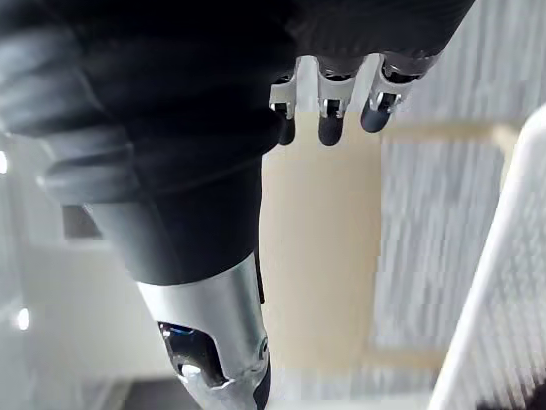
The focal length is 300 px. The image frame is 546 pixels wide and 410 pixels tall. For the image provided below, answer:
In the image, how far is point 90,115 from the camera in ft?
0.15

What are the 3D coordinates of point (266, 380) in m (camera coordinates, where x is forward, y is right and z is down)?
(0.086, -0.002, 0.050)

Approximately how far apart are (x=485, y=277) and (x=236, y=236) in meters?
0.28

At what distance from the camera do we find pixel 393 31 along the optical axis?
0.248 ft

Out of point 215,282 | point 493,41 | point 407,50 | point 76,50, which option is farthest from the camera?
point 493,41

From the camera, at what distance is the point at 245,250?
0.214 ft

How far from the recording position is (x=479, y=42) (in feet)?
2.66

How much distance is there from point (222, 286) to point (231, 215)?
0.02m

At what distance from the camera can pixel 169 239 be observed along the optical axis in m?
0.06

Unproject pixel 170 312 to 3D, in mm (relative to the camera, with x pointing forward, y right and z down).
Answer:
(66, -22, 23)

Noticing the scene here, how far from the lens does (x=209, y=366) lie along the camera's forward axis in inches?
2.86

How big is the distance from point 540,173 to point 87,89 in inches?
11.49

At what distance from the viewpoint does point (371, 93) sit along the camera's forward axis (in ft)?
0.52

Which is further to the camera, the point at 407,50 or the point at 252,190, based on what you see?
the point at 407,50

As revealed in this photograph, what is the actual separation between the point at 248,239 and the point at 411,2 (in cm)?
6.4

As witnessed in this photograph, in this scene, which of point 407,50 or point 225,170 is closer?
point 225,170

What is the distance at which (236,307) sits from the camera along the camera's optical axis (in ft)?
0.22

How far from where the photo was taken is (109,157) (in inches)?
1.95

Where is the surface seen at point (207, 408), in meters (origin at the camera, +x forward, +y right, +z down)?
(0.083, -0.018, 0.056)

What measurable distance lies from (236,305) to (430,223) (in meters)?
0.99

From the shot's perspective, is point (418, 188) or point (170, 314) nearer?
point (170, 314)

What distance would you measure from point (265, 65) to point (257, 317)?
5.8 centimetres

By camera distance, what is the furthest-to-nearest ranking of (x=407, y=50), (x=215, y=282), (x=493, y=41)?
(x=493, y=41) → (x=407, y=50) → (x=215, y=282)
